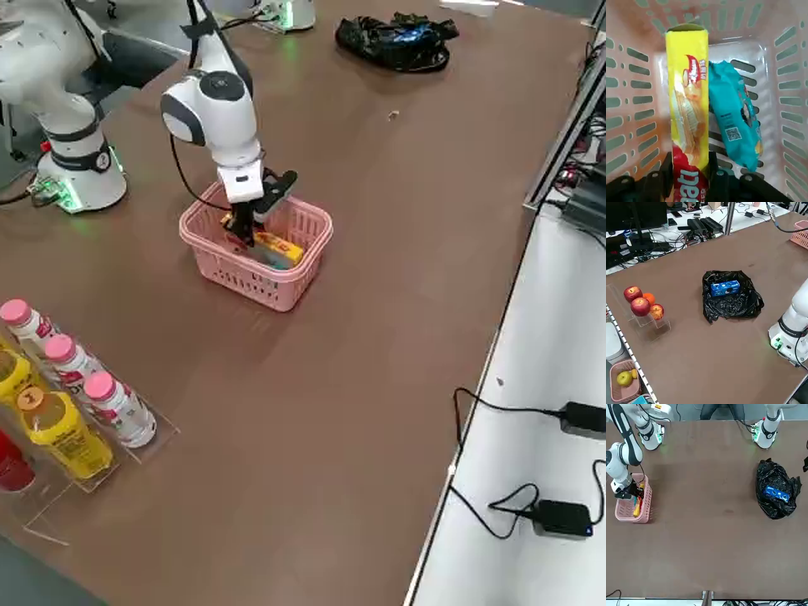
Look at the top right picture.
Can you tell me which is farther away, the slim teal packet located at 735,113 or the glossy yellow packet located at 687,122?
slim teal packet

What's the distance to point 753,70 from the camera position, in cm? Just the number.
21.6

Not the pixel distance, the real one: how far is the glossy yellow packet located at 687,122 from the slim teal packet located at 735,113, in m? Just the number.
0.072

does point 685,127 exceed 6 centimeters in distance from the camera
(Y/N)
Y.

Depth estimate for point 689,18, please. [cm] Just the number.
16.1

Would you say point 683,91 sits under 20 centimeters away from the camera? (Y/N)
Y.

